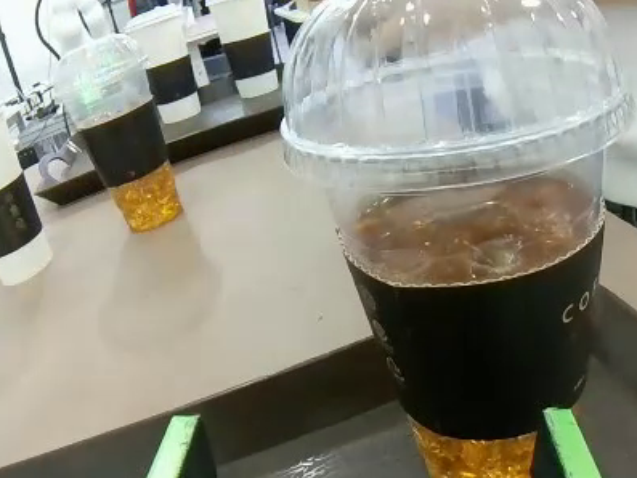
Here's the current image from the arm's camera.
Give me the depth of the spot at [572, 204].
12.3 cm from the camera.
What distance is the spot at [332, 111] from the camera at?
Roughly 12.4 cm.
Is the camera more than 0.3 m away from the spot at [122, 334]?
yes
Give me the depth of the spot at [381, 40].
11.5 cm, roughly.
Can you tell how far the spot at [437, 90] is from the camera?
The spot at [437, 90] sits about 11.0 cm away.
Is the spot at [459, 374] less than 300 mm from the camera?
yes
